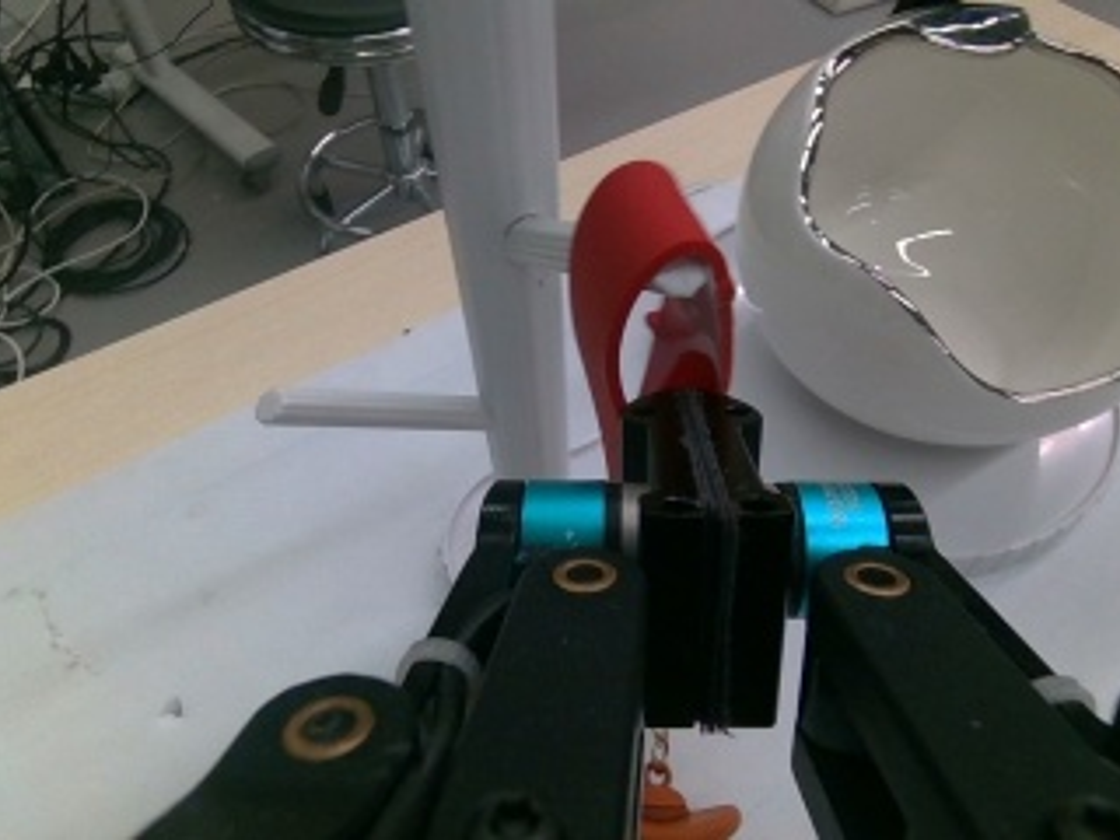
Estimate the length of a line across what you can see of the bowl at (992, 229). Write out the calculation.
Physical size ≈ 12.2 cm
Edge pixels: (834, 55), (1101, 410)
Size in pixels = √((1101 - 834)² + (410 - 55)²) = 444 px
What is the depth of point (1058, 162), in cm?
24.6
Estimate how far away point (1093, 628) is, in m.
0.231
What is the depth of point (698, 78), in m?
1.595
